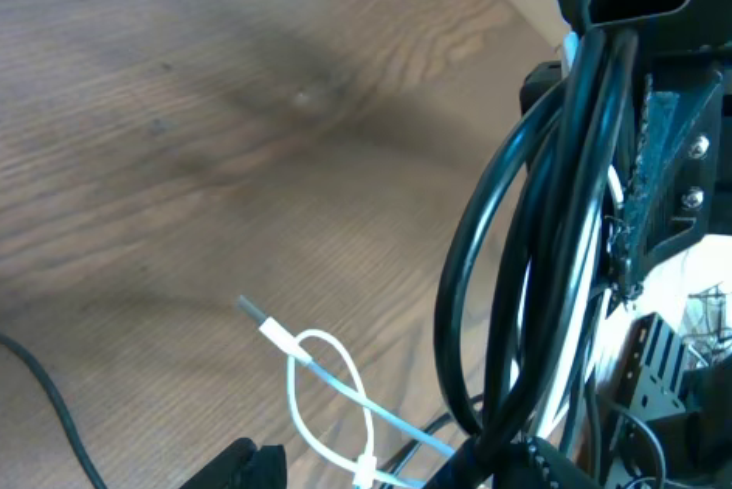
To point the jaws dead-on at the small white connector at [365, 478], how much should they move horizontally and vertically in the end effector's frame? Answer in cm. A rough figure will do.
1 cm left, 20 cm down
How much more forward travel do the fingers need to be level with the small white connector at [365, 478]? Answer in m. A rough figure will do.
0.18 m
